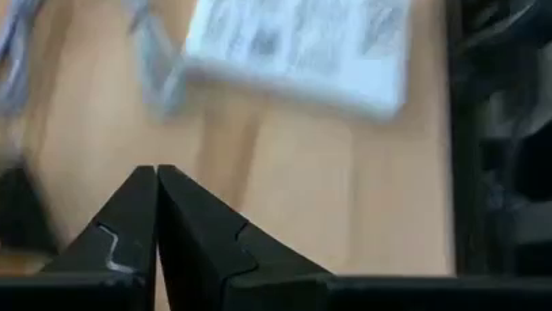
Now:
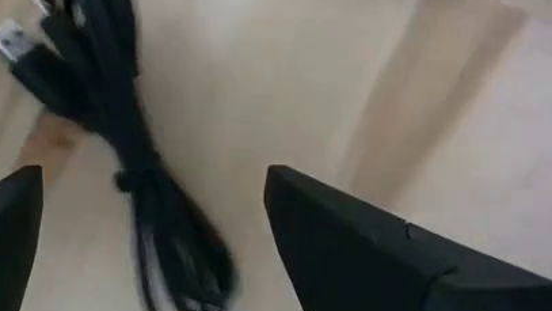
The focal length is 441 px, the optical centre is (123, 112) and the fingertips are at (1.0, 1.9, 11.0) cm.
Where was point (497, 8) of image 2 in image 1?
[244, 120]
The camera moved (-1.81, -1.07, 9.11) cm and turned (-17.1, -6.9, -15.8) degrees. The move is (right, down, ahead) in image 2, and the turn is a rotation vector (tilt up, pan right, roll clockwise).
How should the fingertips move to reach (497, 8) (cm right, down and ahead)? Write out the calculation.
Same point in image 1: (244, 120)
Lens distortion: small
With the camera's turn undone = (244, 120) rotated by (17.1, 6.9, 15.8) degrees = (319, 28)
Parallax in x = 319 - 497 = -178 px
Pixels from centre = 319 - 123 = 196 px
Depth = (focal length × move right - pixels from centre × move ahead) / parallax = (441 × (-1.81) - 196 × 9.11) / (-178) = (-798.21 - 1785.56) / (-178) = -2583.77 / (-178) = 14.5 cm
Right of the camera = (x - centre x) × depth / focal length = (497 - 123) × 14.5 / 441 = 12.3 cm
Down from the camera = (y - centre y) × depth / focal length = (8 - 112) × 14.5 / 441 = -3.4 cm
Offset = (right, down, depth) - fingertips = (12.3, -3.4, 14.5) - (1.0, 1.9, 11.0) = (11.3, -5.3, 3.5) cm
Is that point where the fingertips would close? no
